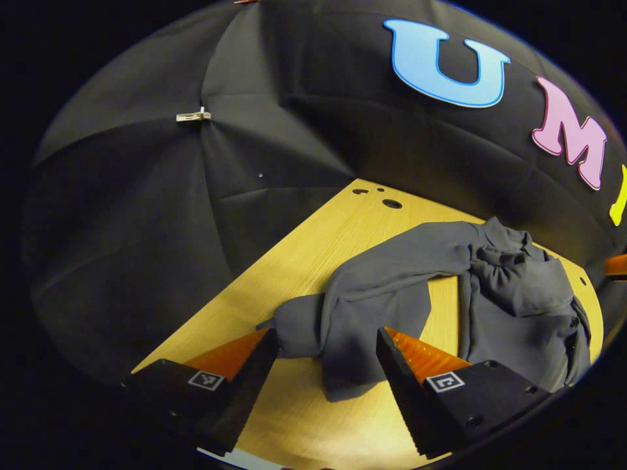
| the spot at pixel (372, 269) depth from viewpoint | 0.25 m |
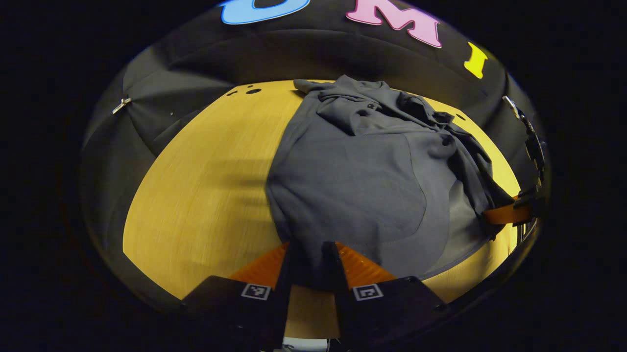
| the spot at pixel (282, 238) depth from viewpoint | 0.14 m |
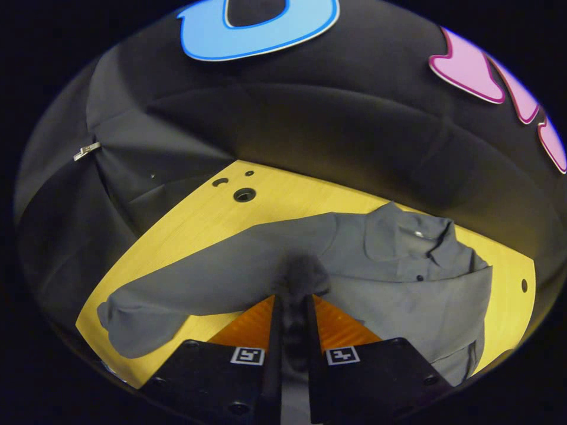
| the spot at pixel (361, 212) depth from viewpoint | 0.46 m |
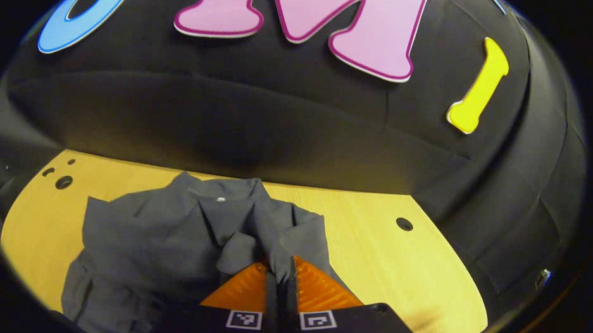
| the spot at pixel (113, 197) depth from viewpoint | 0.28 m |
